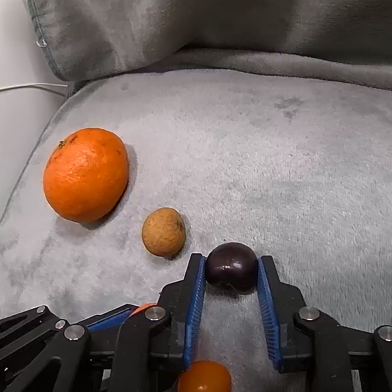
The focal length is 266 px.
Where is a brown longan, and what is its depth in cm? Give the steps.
Position in the image: (164, 232)
Edge pixels: (164, 208), (164, 257)
Size in pixels = 257 - 208 = 49 px
Real size ~ 2.7 cm
Depth = focal length * real size / size in pixels = 266 * 2.7 / 49 = 14.7 cm
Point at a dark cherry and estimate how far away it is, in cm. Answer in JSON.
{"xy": [231, 268], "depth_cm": 11.6}
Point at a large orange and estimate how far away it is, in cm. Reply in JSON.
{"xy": [86, 174], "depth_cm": 15.7}
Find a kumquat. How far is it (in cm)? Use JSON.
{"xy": [203, 385], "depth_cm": 9.1}
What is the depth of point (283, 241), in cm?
12.8
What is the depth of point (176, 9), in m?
0.158
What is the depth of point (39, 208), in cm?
23.5
